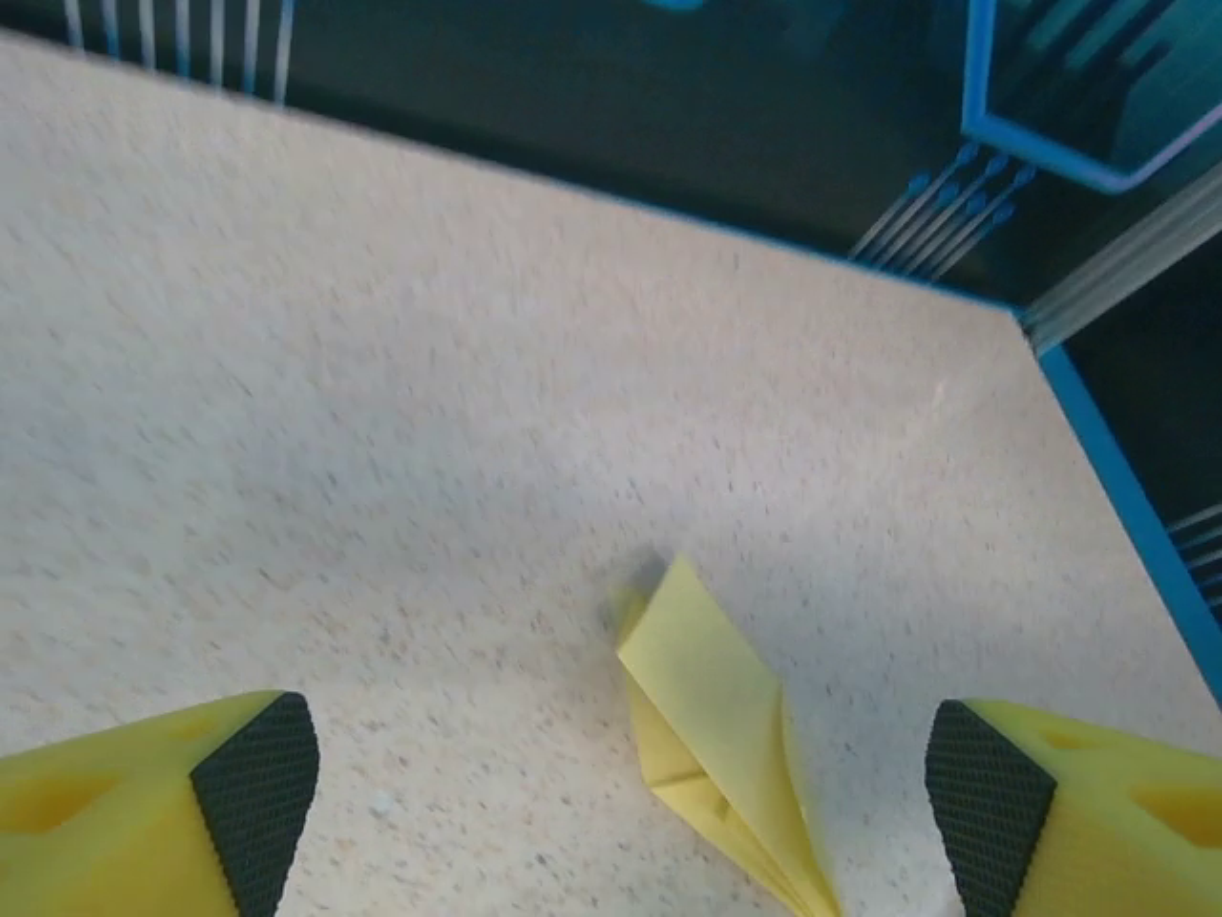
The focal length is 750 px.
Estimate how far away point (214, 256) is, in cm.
40.1
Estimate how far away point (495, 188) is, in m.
0.530
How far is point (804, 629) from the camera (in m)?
0.445
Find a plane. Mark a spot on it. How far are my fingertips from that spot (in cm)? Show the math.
Where the fingertips would meet: pixel (621, 730), depth ~ 9.3 cm
Plane: pixel (716, 734), depth ~ 38.2 cm
Ahead = object depth - fingertip depth = 38.2 - 9.3 = 28.9 cm
Right of the fingertips ~ 5.3 cm
Down from the fingertips ~ 10.8 cm
Straight-line distance = sqrt(ahead**2 + right**2 + down**2) = sqrt(28.9**2 + 5.3**2 + 10.8**2) = 31.3 cm
